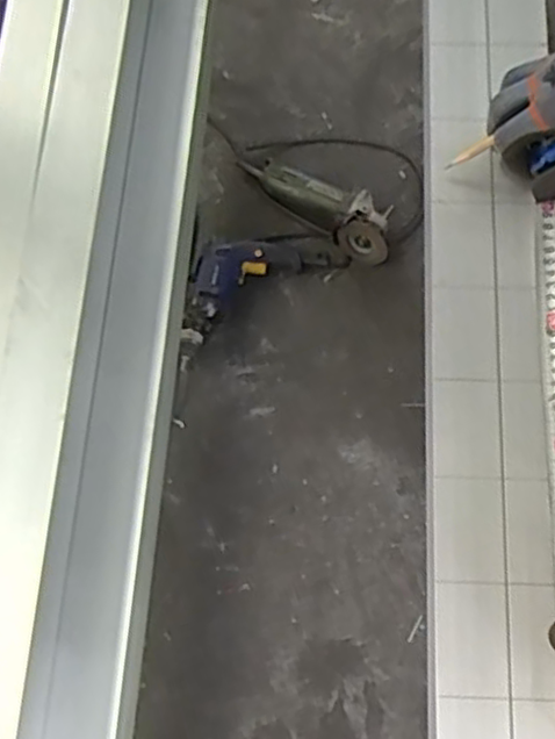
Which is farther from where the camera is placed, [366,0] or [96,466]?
[366,0]

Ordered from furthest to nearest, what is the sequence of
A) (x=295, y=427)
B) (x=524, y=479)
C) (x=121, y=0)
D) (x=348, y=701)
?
(x=295, y=427) > (x=348, y=701) > (x=121, y=0) > (x=524, y=479)

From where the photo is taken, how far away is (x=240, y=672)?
3.770ft

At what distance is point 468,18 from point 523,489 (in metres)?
0.410

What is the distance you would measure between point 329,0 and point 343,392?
2.477 ft

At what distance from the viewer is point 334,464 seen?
124.4 centimetres

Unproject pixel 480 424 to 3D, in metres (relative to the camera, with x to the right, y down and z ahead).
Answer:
(0.150, 0.041, 0.569)

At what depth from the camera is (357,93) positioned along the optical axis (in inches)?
57.61

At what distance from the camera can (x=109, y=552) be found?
0.569 metres

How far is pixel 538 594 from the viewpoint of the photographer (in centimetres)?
52.1

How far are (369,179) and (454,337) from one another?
85.5cm

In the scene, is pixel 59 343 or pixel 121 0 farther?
pixel 121 0

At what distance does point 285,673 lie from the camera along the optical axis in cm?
114.6

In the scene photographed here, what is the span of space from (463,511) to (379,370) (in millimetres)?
749

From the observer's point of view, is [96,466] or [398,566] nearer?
[96,466]

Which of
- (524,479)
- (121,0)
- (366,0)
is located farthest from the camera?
(366,0)

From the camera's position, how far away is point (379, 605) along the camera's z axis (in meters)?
1.164

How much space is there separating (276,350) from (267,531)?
0.301 metres

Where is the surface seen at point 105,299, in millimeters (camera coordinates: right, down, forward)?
(-127, -51, 588)

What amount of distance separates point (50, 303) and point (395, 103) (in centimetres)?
107.6

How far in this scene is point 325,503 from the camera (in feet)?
4.021

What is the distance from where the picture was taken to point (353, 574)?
1184 millimetres

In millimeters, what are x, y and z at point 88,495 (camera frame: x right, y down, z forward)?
(-136, 92, 565)
